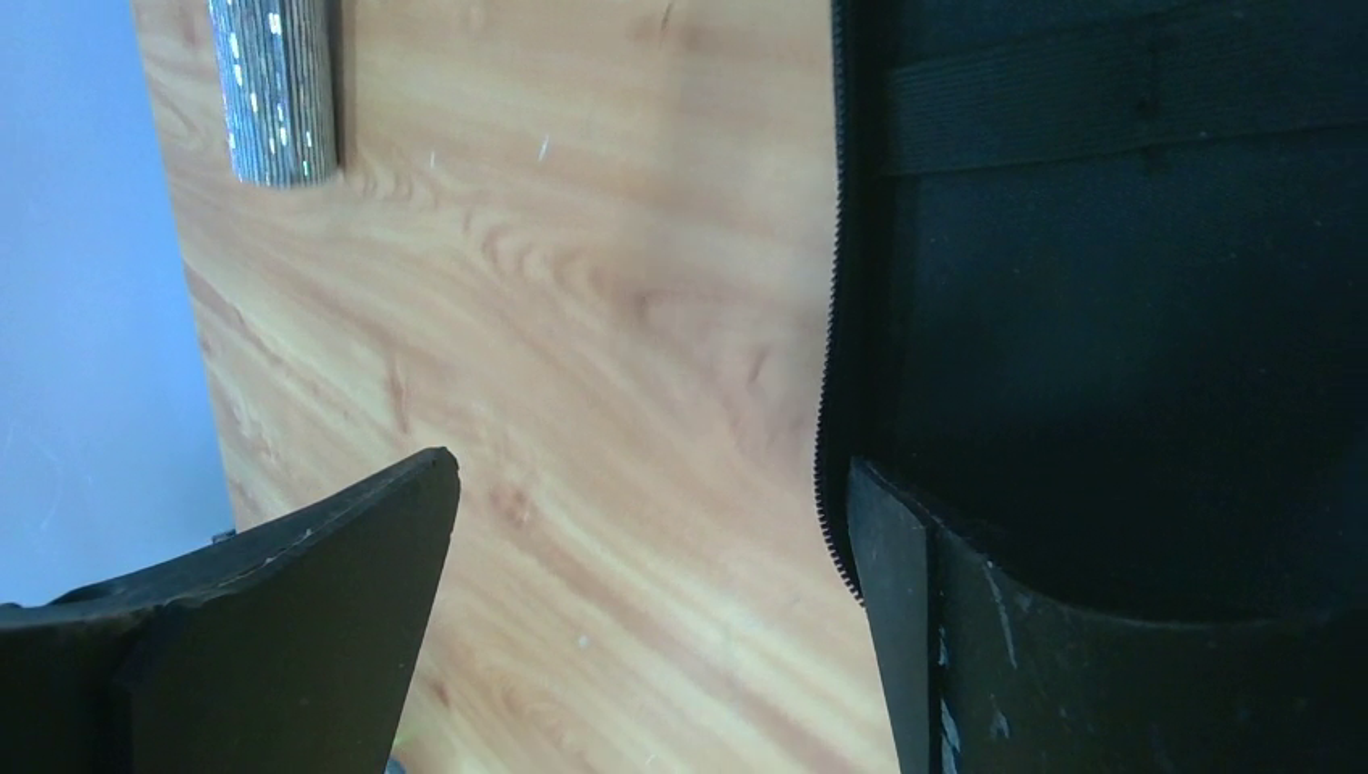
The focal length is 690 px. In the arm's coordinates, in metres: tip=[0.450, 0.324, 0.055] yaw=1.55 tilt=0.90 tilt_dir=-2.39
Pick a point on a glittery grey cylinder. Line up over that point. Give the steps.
Glittery grey cylinder: at (268, 31)
Where the gripper would land: (753, 422)
Error right in the image ≈ -0.190 m
Error up in the image ≈ 0.114 m
Image right, in the arm's axes = (cos(yaw), sin(yaw)) = (cos(1.55), sin(1.55)) = (0.021, 1.000)
Image up, in the arm's axes = (-sin(yaw), cos(yaw)) = (-1.000, 0.021)
Move = error right × image right + error up × image up = -0.190 × (0.021, 1.000) + 0.114 × (-1.000, 0.021) = (-0.118, -0.188) m
Goal = tip + move = (0.450, 0.324) + (-0.118, -0.188) = (0.332, 0.136) m
Length of the move = √((-0.118)² + (-0.188)²) = 0.222 m
Lined up to begin with (within 0.02 m)? 0.222 ≥ 0.02, so no
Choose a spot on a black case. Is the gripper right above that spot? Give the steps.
Black case: at (1094, 423)
Where the gripper would land: (753, 422)
Error right in the image ≈ 0.077 m
Error up in the image ≈ 0.019 m
Image right, in the arm's axes = (cos(yaw), sin(yaw)) = (cos(1.55), sin(1.55)) = (0.021, 1.000)
Image up, in the arm's axes = (-sin(yaw), cos(yaw)) = (-1.000, 0.021)
Move = error right × image right + error up × image up = 0.077 × (0.021, 1.000) + 0.019 × (-1.000, 0.021) = (-0.017, 0.077) m
Goal = tip + move = (0.450, 0.324) + (-0.017, 0.077) = (0.433, 0.401) m
Length of the move = √((-0.017)² + 0.077²) = 0.079 m
Lined up (within 0.02 m)? 0.079 ≥ 0.02, so no
